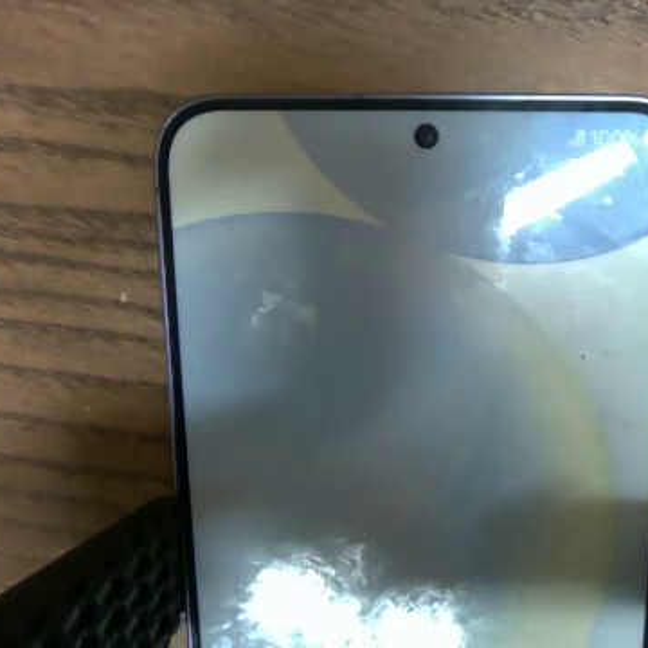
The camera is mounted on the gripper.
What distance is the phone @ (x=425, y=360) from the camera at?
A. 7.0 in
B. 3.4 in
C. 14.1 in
B. 3.4 in
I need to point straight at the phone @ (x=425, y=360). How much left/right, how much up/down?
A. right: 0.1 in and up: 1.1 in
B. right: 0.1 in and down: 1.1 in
A. right: 0.1 in and up: 1.1 in
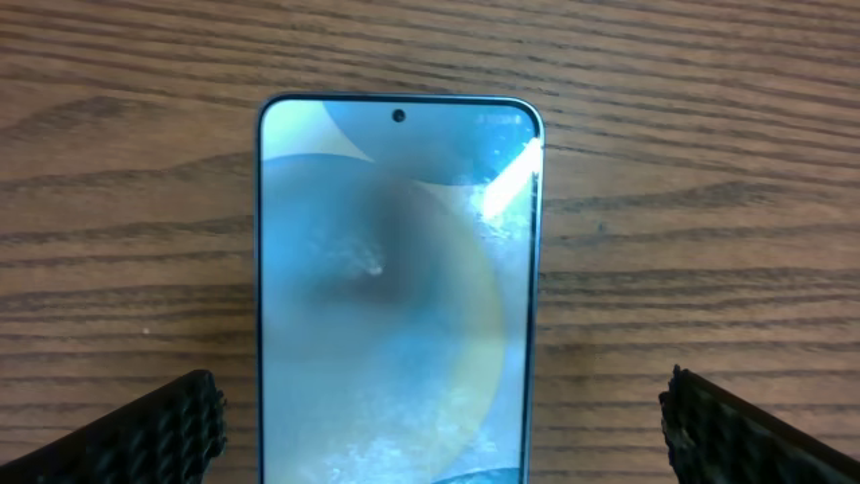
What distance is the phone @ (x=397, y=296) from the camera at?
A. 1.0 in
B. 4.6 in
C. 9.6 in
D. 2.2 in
B. 4.6 in
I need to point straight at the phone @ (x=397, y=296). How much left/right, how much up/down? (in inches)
left: 0.3 in and up: 0.3 in
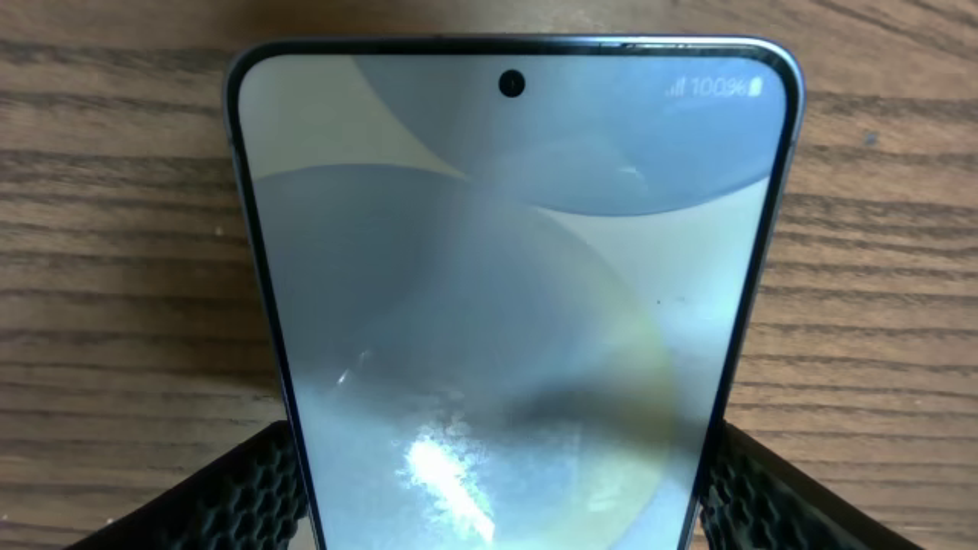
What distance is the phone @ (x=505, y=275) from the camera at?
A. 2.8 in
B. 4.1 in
A. 2.8 in
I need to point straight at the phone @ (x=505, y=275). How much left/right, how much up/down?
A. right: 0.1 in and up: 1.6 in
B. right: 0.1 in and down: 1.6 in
A. right: 0.1 in and up: 1.6 in
